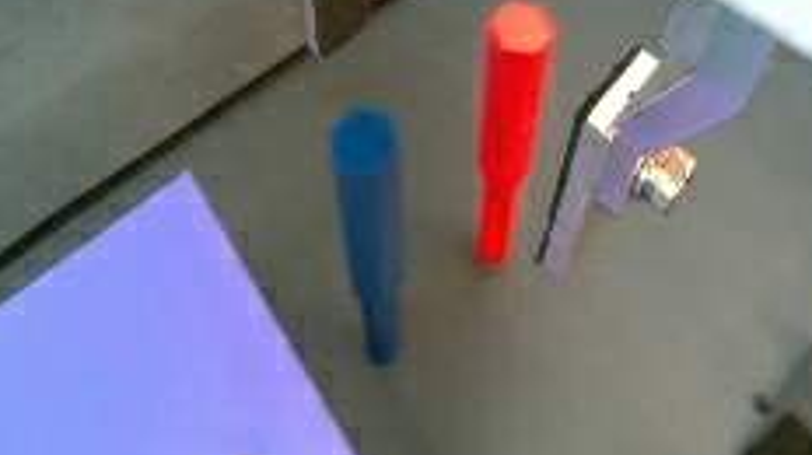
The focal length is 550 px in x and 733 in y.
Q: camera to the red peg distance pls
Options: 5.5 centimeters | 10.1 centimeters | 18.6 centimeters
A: 18.6 centimeters
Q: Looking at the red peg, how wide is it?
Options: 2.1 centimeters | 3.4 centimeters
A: 2.1 centimeters
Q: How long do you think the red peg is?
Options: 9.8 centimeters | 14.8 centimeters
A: 9.8 centimeters
